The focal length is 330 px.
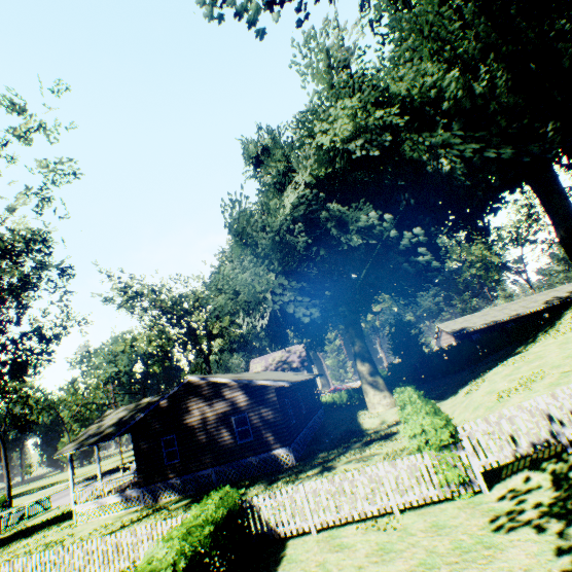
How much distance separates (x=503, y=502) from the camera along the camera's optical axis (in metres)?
8.64

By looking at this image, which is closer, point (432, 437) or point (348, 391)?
point (432, 437)

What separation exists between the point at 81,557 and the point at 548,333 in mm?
26872

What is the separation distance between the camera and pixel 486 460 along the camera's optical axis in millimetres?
9506

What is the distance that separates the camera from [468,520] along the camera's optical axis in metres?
8.33

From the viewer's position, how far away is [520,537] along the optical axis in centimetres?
712

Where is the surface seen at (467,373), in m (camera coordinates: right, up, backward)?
(16.87, -8.21, -31.26)

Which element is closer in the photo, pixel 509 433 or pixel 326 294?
pixel 509 433

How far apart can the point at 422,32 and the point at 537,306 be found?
156ft

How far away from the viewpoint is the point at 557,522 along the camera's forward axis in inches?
286

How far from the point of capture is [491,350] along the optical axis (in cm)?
4069

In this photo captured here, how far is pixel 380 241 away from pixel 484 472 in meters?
13.7

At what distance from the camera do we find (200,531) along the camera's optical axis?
8.01 meters

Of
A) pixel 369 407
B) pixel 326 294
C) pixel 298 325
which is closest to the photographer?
pixel 326 294

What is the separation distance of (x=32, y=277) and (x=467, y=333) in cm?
5355

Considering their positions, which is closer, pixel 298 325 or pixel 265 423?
pixel 265 423

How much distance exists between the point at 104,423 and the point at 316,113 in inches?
1059

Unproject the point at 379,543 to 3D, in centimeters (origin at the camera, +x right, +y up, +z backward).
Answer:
(235, -654, -844)

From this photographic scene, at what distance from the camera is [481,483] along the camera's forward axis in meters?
9.40

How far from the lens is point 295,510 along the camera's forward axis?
1013cm

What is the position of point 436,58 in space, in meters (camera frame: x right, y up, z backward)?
(7.28, 11.04, -16.18)

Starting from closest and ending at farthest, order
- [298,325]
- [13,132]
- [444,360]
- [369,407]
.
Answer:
1. [13,132]
2. [369,407]
3. [298,325]
4. [444,360]

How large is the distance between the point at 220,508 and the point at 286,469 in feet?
35.7
